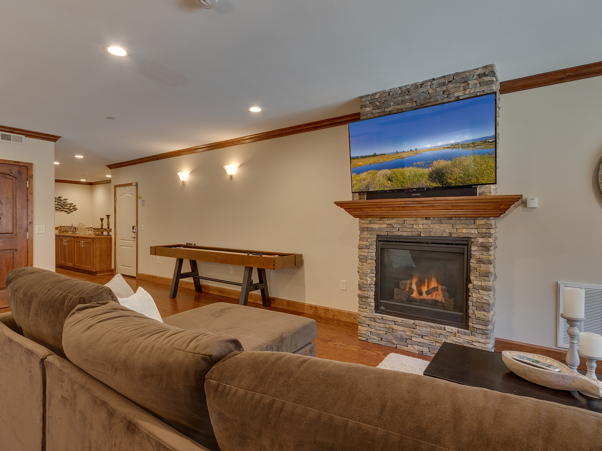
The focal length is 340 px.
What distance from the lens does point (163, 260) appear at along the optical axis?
238 inches

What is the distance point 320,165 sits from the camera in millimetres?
4206

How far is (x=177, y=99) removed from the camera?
337 centimetres

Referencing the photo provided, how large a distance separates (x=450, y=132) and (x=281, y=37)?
159 cm

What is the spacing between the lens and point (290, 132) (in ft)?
14.5

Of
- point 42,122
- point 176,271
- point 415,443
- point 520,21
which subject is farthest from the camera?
point 176,271

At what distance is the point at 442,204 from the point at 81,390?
9.00 feet

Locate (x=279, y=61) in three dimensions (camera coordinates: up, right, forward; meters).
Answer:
(1.28, -0.17, 2.63)

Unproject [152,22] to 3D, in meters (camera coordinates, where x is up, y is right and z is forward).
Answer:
(1.28, -0.94, 2.09)

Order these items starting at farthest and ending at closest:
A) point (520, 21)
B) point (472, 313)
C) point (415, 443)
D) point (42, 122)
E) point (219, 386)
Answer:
1. point (42, 122)
2. point (472, 313)
3. point (520, 21)
4. point (219, 386)
5. point (415, 443)

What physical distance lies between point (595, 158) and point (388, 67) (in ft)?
5.77

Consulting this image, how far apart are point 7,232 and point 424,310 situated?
519 cm

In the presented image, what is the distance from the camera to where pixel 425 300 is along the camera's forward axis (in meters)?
3.23

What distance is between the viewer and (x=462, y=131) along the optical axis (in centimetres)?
284

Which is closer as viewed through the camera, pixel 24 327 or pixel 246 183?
pixel 24 327

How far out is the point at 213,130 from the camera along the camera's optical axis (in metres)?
4.52

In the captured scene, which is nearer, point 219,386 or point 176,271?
point 219,386

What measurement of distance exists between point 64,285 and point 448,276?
2.92 metres

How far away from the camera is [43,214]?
15.2 ft

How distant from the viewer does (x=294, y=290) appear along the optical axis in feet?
14.7

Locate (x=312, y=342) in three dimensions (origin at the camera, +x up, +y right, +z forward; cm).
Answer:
(-91, 8, 265)

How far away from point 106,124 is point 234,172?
5.80ft
